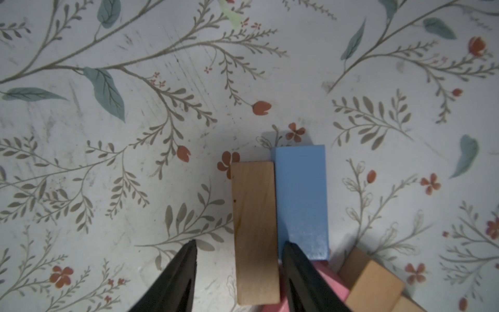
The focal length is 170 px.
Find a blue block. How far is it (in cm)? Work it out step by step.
Position in the image: (300, 161)
Edges: (276, 204), (327, 202)
Span in pixels = √((327 - 276)² + (204 - 202)²) = 51 px
Physical span ≈ 2.9 cm
Distance from the camera = focal length · physical span / span in pixels = 170 · 2.9 / 51 = 9.7 cm
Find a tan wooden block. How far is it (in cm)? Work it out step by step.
Position in the image: (253, 184)
Edges: (234, 234), (276, 232)
Span in pixels = √((276 - 234)² + (234 - 232)²) = 42 px
Physical span ≈ 2.4 cm
Distance from the camera = focal length · physical span / span in pixels = 170 · 2.4 / 42 = 9.7 cm
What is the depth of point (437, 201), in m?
0.113
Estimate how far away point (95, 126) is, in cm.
11.3
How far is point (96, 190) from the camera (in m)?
0.113
